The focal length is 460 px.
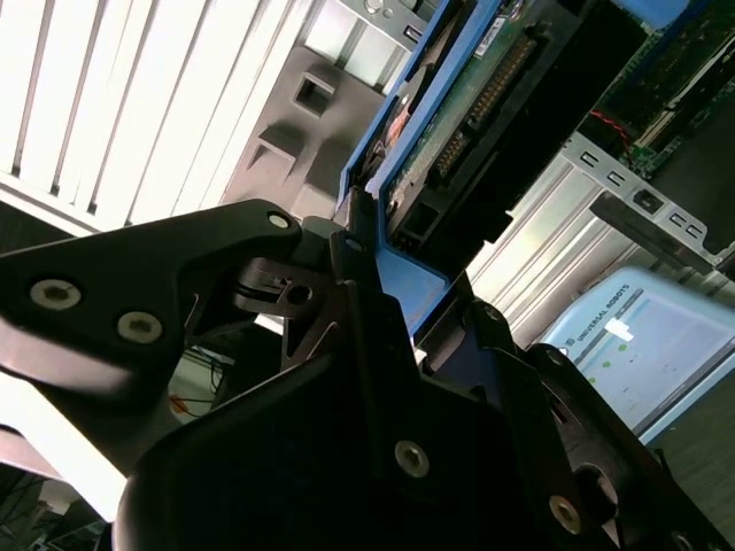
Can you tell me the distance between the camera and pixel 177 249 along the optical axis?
8.6 cm

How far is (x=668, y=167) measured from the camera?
41.6cm

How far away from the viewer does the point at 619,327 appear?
498 mm

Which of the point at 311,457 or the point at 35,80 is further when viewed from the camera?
the point at 35,80

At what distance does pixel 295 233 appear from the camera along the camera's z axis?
0.357ft

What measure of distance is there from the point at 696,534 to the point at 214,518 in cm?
8.9

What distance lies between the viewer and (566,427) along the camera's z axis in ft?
0.36

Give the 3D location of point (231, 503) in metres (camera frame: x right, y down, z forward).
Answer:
(-0.016, 0.028, 0.055)

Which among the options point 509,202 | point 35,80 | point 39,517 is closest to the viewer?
point 509,202

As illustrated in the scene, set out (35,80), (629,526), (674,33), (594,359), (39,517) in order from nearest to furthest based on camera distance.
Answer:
(629,526) → (674,33) → (35,80) → (594,359) → (39,517)

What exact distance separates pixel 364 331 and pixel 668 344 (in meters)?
0.56

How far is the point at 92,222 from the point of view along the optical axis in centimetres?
49.3

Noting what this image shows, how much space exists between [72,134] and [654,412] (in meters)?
0.74

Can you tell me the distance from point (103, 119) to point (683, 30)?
1.680 feet

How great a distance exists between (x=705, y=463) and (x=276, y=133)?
2.31 meters

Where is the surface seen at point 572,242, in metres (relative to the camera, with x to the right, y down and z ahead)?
(0.220, -0.032, 0.483)

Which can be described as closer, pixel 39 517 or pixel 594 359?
pixel 594 359

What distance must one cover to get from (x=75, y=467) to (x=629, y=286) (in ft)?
1.67

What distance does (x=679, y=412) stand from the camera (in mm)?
580

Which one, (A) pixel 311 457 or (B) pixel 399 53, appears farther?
(B) pixel 399 53

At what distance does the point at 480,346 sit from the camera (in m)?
0.11

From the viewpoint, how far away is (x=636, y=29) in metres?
0.10

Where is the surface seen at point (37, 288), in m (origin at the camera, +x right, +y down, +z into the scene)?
(-0.049, 0.002, 0.067)
